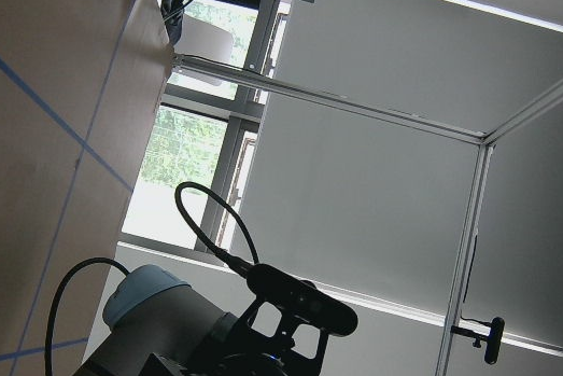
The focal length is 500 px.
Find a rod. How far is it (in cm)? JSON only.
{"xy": [225, 72], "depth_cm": 136.9}
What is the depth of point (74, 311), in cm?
113.2
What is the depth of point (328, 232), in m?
2.626
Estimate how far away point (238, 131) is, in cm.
284.5
